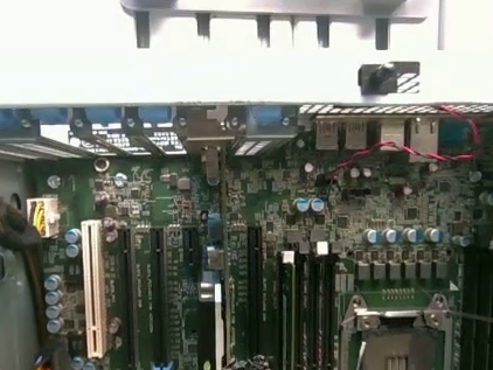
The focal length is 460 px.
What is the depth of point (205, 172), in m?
0.292
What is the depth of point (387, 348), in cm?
30.7
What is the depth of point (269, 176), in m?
0.294
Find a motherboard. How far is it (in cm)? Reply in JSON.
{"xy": [300, 265], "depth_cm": 29.6}
